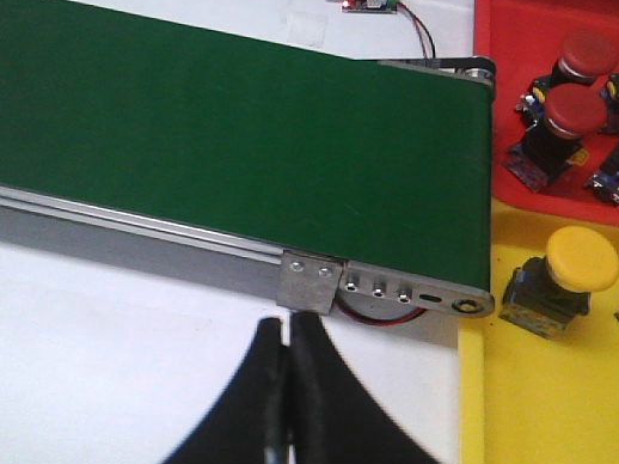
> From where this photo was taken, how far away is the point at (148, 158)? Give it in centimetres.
32.8 cm.
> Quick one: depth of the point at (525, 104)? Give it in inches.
17.7 in.
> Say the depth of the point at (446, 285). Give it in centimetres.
31.0 cm.
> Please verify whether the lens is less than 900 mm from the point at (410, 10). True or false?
True.
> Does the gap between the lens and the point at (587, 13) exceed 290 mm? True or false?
True.
